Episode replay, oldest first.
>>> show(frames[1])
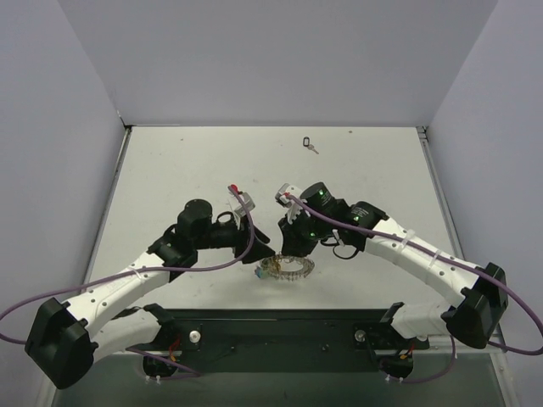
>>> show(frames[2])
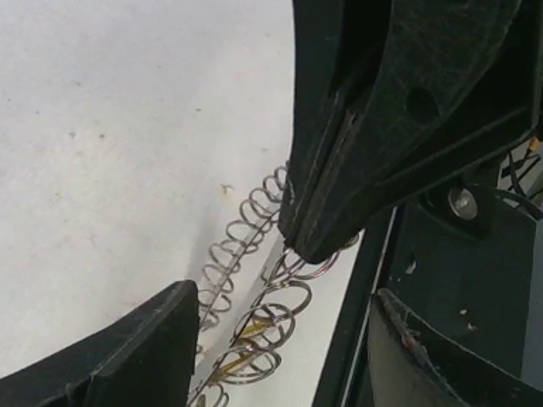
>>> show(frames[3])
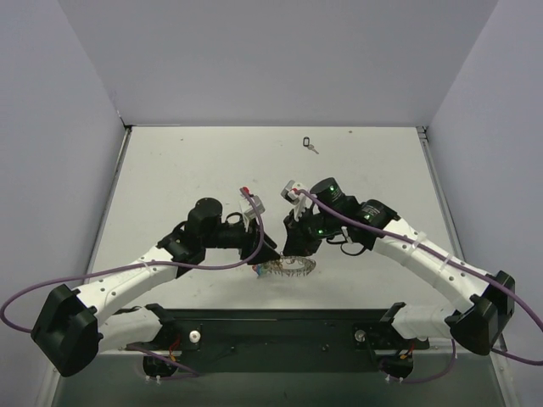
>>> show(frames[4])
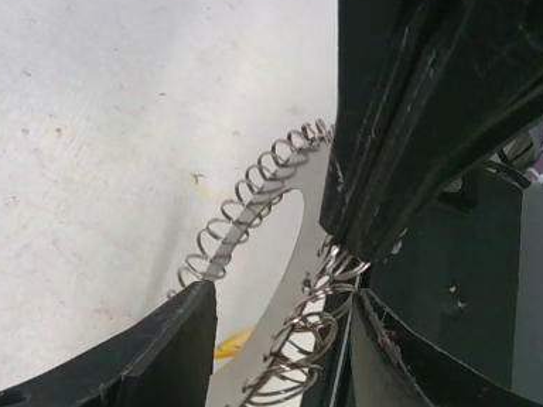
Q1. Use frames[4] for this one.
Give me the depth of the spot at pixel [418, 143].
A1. 0.110 m

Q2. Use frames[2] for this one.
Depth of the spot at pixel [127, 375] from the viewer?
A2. 0.093 m

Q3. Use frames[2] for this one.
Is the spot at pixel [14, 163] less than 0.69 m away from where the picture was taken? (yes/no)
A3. Yes

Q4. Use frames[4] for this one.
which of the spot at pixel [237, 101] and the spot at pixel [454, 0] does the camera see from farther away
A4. The spot at pixel [237, 101]

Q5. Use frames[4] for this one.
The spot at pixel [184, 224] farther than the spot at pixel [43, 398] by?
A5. 0.269 m

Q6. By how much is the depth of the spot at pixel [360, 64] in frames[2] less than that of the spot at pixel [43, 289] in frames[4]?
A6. 0.166 m

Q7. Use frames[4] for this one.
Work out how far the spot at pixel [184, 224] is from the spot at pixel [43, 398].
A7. 0.270 m

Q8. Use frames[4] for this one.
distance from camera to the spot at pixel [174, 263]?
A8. 0.329 m

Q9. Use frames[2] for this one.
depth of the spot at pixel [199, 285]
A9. 0.344 m

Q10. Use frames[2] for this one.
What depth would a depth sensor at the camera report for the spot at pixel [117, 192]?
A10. 0.347 m

